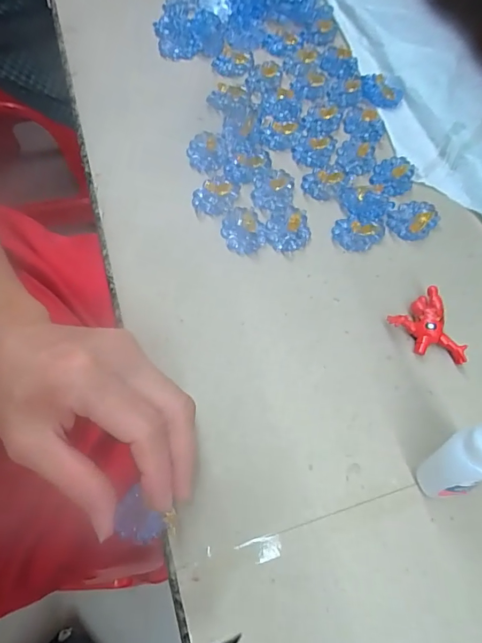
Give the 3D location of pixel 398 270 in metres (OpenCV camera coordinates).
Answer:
(0.110, -0.035, 0.289)

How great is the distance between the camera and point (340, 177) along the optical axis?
0.315 meters

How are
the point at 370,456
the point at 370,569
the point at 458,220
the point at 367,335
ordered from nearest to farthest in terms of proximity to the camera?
the point at 370,569, the point at 370,456, the point at 367,335, the point at 458,220

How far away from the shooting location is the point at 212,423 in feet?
0.803

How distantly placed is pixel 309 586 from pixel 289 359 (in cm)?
12.3

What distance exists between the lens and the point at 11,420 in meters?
0.189

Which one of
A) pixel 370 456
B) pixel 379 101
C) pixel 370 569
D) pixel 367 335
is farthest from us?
pixel 379 101

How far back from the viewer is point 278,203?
310 millimetres

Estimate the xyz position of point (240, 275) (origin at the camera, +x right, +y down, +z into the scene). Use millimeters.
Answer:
(-1, -32, 290)

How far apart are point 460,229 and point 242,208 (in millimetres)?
159

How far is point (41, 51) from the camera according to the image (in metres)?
0.713

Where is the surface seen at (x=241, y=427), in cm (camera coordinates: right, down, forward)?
(0.0, 6.2, 24.5)

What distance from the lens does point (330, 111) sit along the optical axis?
0.340 m

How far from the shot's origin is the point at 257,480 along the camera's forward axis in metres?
0.233

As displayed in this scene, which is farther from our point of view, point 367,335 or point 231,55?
point 231,55

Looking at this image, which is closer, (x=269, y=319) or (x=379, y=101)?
(x=269, y=319)

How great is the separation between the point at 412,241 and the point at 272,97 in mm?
176

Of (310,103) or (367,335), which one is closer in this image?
(367,335)

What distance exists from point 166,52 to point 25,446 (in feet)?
1.185

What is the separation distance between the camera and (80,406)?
0.588 feet

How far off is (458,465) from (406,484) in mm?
43

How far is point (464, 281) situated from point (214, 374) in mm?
180

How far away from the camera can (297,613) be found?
207 mm
